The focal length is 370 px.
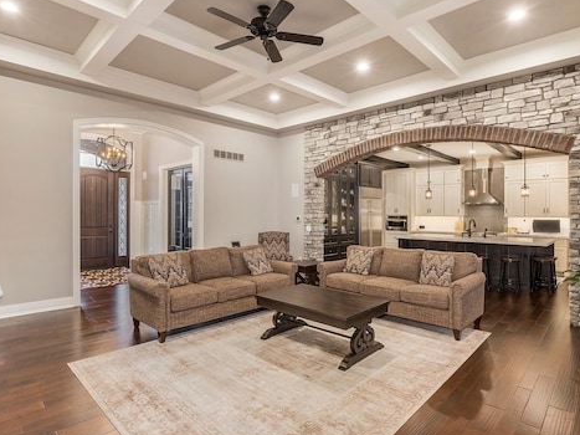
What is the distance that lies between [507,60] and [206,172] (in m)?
5.05

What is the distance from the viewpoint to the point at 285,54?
4.69 meters

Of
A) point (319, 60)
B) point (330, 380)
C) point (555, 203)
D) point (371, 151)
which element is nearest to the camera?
point (330, 380)

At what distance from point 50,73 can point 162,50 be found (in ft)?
4.99

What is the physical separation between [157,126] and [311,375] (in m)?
4.82

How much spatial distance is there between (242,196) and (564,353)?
5662 mm

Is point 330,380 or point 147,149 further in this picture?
point 147,149

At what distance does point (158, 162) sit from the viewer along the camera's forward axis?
892 cm

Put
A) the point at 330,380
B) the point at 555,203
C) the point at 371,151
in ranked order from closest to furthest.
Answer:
the point at 330,380 < the point at 371,151 < the point at 555,203

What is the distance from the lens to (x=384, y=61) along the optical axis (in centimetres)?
490

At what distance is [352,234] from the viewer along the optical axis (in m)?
8.76

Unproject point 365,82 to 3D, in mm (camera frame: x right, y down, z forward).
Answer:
(1215, -2151, 5760)

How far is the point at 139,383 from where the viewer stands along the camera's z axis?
3.06 meters

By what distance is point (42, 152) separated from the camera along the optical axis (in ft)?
16.9

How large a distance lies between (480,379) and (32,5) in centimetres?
551

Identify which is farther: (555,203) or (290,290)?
(555,203)

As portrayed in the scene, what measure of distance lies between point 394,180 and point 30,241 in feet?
27.5

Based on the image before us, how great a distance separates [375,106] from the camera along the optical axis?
606 cm

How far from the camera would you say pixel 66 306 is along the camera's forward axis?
536 centimetres

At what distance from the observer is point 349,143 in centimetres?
673

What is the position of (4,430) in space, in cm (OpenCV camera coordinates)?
(-182, 136, 247)

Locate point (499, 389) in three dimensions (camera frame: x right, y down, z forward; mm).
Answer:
(1658, 1352, 2857)

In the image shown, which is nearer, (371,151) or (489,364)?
(489,364)
